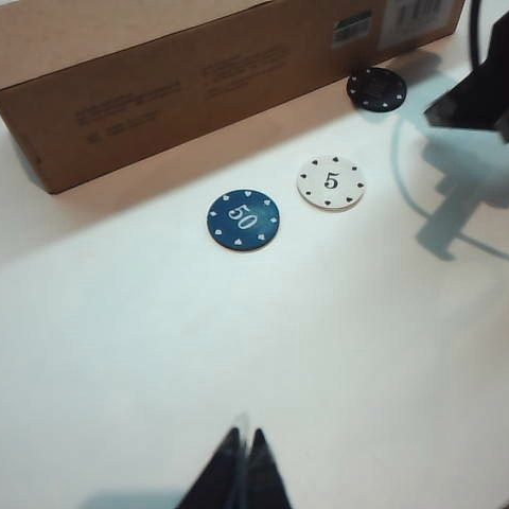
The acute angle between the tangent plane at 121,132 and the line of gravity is 2 degrees.
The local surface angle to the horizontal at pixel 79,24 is 0 degrees.
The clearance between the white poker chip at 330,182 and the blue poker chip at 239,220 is 0.7 in.
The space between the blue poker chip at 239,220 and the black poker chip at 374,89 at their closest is 3.7 in.
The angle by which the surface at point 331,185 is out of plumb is 89 degrees.
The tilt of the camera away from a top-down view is 31 degrees.
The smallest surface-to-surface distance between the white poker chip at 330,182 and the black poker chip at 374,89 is 1.8 in.
